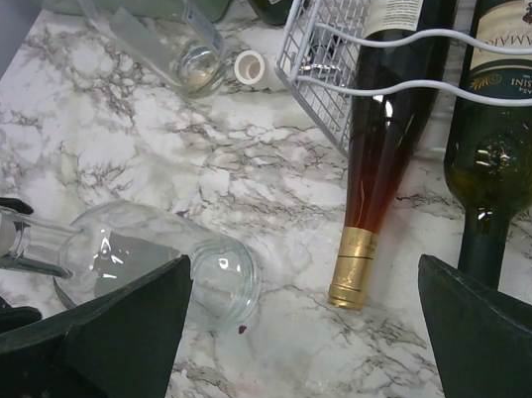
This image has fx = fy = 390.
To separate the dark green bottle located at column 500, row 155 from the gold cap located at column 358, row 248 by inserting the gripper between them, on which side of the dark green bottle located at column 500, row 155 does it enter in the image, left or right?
Left
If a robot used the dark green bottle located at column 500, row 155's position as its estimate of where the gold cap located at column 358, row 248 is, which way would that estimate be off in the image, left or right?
Right
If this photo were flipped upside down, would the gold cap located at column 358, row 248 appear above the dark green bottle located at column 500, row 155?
Yes
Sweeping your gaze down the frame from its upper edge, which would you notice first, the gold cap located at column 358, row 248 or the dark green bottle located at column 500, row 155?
The dark green bottle
